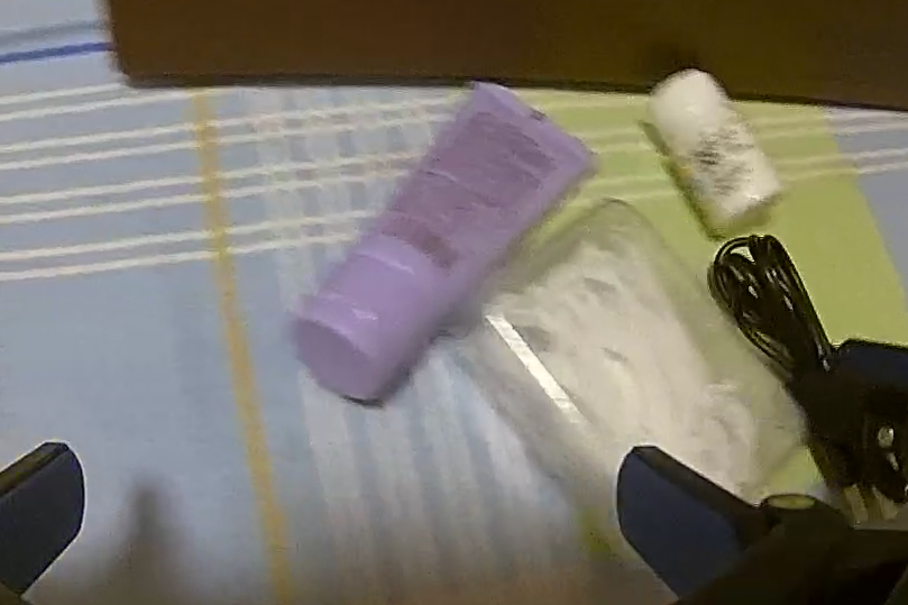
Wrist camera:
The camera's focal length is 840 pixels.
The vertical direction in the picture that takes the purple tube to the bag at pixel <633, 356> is down.
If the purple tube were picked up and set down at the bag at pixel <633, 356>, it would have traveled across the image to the right.
